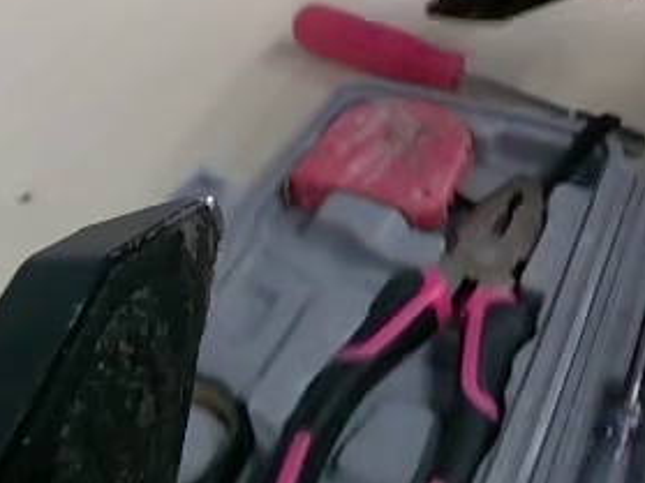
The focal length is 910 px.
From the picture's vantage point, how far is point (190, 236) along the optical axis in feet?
0.314

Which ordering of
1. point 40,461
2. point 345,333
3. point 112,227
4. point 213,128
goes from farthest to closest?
point 213,128 → point 345,333 → point 112,227 → point 40,461

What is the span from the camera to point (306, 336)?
0.281 meters

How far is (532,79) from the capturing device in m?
0.383

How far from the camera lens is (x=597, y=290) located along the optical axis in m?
0.270

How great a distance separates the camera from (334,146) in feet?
1.089

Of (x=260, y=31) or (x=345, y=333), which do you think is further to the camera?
(x=260, y=31)

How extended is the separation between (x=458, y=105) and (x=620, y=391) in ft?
0.454

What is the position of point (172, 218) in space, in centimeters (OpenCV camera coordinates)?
(-1.4, -0.2, 9.2)

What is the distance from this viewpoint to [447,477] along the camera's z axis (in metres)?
0.238

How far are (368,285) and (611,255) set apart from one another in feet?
0.254

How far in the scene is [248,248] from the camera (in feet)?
1.051

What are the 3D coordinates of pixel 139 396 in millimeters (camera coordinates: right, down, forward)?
(-15, 13, 81)

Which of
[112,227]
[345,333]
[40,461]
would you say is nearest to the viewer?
[40,461]

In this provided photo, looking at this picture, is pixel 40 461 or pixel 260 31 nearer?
pixel 40 461

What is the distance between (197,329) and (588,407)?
175 millimetres

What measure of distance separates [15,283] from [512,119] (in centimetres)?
28.1

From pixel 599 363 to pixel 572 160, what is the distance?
8.8 cm

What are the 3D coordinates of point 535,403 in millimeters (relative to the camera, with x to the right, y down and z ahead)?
(58, 44, 246)

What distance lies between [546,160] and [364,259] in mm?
79

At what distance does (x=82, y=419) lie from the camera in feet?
0.229

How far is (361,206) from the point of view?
0.310m

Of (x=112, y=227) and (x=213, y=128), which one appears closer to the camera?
(x=112, y=227)
